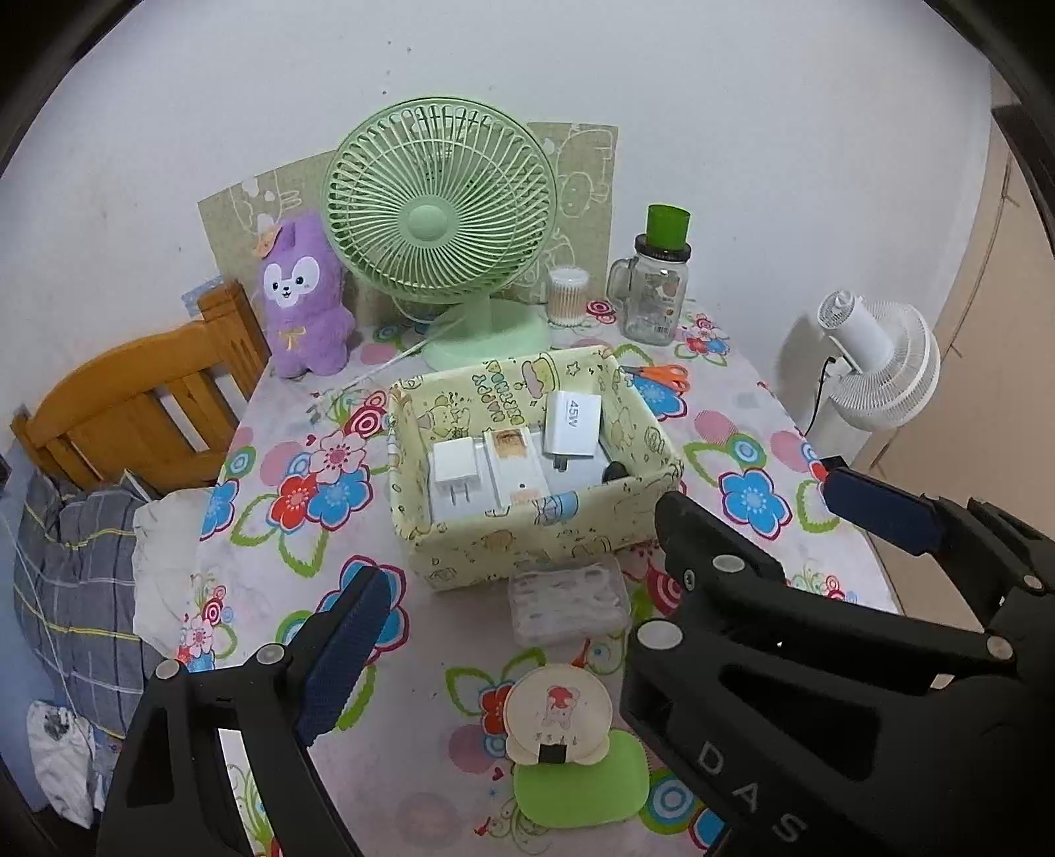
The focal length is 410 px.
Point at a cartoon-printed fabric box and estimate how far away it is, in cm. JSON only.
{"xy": [500, 394], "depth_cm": 36.0}
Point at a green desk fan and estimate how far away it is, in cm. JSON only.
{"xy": [441, 192], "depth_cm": 26.6}
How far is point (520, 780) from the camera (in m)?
0.210
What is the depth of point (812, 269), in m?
0.598
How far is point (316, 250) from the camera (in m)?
0.410
